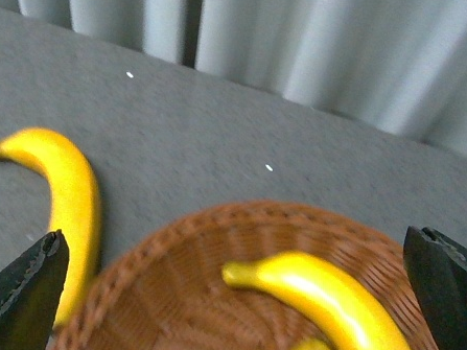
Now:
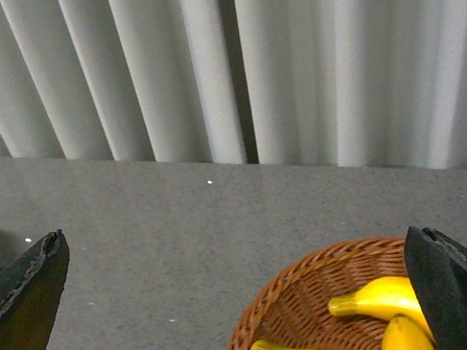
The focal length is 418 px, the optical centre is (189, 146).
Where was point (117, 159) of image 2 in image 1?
[25, 14]
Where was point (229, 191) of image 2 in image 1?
[149, 93]
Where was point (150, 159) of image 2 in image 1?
[66, 25]
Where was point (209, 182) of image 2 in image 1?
[129, 74]
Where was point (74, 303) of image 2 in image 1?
out of view
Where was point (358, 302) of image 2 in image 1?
[260, 277]
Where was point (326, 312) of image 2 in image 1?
[218, 275]
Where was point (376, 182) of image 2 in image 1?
[319, 129]
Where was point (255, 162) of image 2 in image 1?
[191, 66]
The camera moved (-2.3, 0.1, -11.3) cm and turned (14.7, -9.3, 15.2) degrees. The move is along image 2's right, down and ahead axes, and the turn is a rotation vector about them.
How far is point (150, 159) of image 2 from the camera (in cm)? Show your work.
Same point in image 1: (66, 25)
Lens distortion: small
Without the rotation = (66, 25) rotated by (-14.7, 9.3, -15.2) degrees = (127, 162)
Disparity in x = 127 − 150 = -23 px
Pixels from centre = 127 − 189 = -62 px
Depth = (focal length × move right − pixels from centre × move ahead) / disparity = (418 × (-2.3) − (-62) × (-11.3)) / (-23) = (-961.4 − 700.6) / (-23) = -1662 / (-23) = 72.3 cm
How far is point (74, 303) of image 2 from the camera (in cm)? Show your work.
Same point in image 1: out of view, so can't triangulate
Depth by eye ≈ 46.8 cm
